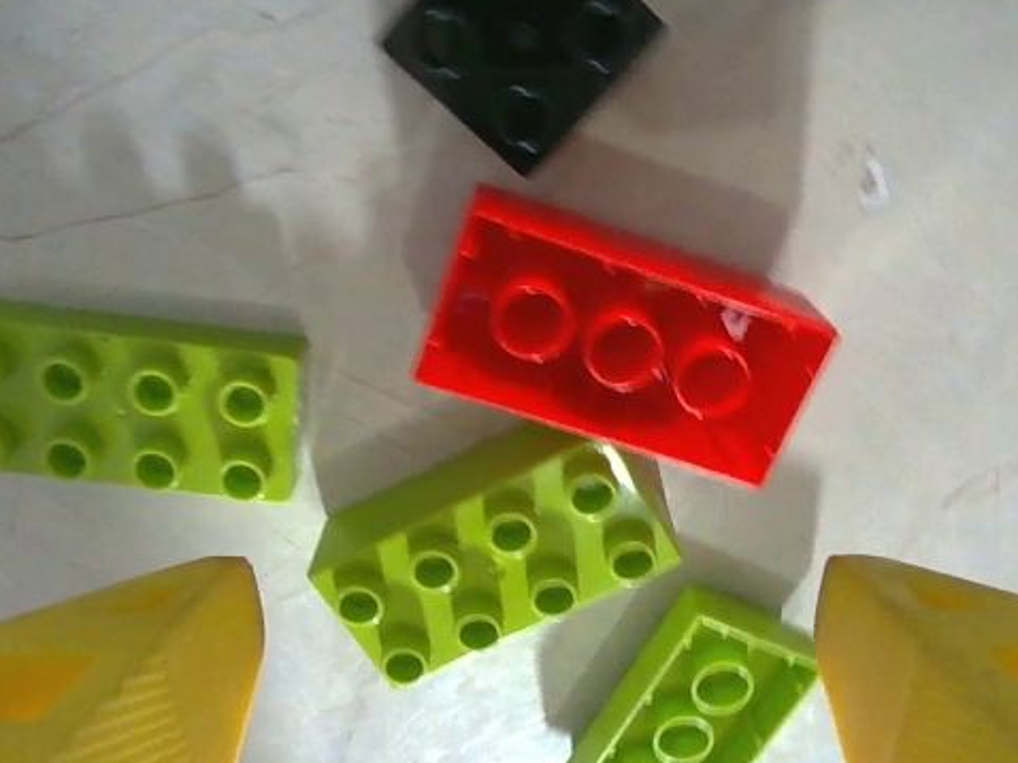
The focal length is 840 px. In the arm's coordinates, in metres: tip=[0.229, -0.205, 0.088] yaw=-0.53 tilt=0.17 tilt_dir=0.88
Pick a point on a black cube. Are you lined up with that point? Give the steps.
Black cube: pixel (527, 28)
Going straight down, the gripper lands at: (526, 415)
Offset right in the picture ≈ 0.000 m
Offset up in the picture ≈ 0.061 m
Picture right, in the arm's axes = (cos(yaw), sin(yaw)) = (cos(-0.53), sin(-0.53)) = (0.863, -0.506)
Picture up, in the arm's axes = (-sin(yaw), cos(yaw)) = (0.506, 0.863)
Move = offset right * picture right + offset up * picture up = 0.000 * (0.863, -0.506) + 0.061 * (0.506, 0.863) = (0.031, 0.053) m
Target = tip + move = (0.229, -0.205) + (0.031, 0.053) = (0.260, -0.152) m
Length of the move = sqrt(0.031^2 + 0.053^2) = 0.061 m
Lined up (within 0.02 m)? 0.061 >= 0.02, so no
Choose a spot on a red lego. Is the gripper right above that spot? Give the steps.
Red lego: pixel (573, 325)
Going straight down, the gripper lands at: (526, 415)
Offset right in the picture ≈ 0.008 m
Offset up in the picture ≈ 0.014 m
Picture right, in the arm's axes = (cos(yaw), sin(yaw)) = (cos(-0.53), sin(-0.53)) = (0.863, -0.506)
Picture up, in the arm's axes = (-sin(yaw), cos(yaw)) = (0.506, 0.863)
Move = offset right * picture right + offset up * picture up = 0.008 * (0.863, -0.506) + 0.014 * (0.506, 0.863) = (0.014, 0.008) m
Target = tip + move = (0.229, -0.205) + (0.014, 0.008) = (0.243, -0.197) m
Length of the move = sqrt(0.014^2 + 0.008^2) = 0.016 m
Lined up (within 0.02 m)? 0.016 < 0.02, so yes
